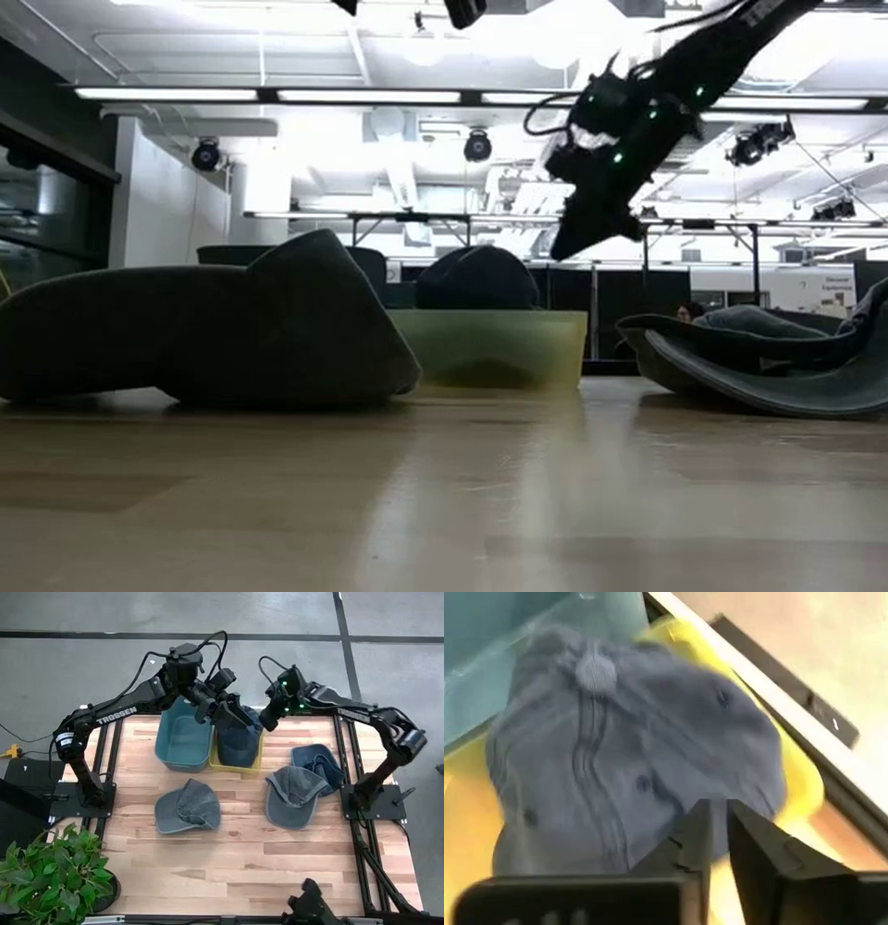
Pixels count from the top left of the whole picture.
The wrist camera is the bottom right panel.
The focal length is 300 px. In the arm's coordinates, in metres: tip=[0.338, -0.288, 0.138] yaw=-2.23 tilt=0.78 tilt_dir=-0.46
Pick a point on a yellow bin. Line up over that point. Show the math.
Yellow bin: at (800, 790)
Going straight down, the gripper lands at: (740, 849)
Gap right in the picture ≈ 0.042 m
Gap up in the picture ≈ 0.031 m
Picture right, in the arm's axes = (cos(yaw), sin(yaw)) = (cos(-2.23), sin(-2.23)) = (-0.612, -0.790)
Picture up, in the arm's axes = (-sin(yaw), cos(yaw)) = (0.790, -0.612)
Move = gap right * picture right + gap up * picture up = 0.042 * (-0.612, -0.790) + 0.031 * (0.790, -0.612) = (-0.001, -0.052) m
New position = tip + move = (0.338, -0.288) + (-0.001, -0.052) = (0.337, -0.340) m
Length of the move = sqrt((-0.001)^2 + (-0.052)^2) = 0.052 m
Lined up before moving (within 0.02 m)? 0.052 >= 0.02, so no
